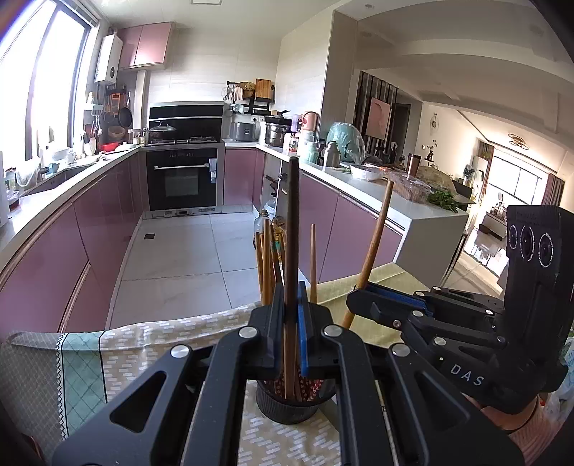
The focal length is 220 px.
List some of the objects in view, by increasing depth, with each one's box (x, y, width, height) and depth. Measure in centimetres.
green leafy vegetable: [427, 190, 30, 22]; 88.1 cm
white bowl: [349, 164, 35, 17]; 103.2 cm
metal thermos bottle: [406, 153, 15, 26]; 108.4 cm
metal thermos bottle: [323, 141, 18, 28]; 129.9 cm
black built-in oven: [146, 143, 79, 75]; 205.5 cm
silver rice cooker: [230, 122, 26, 20]; 218.5 cm
wooden cutting board: [255, 79, 18, 20]; 232.7 cm

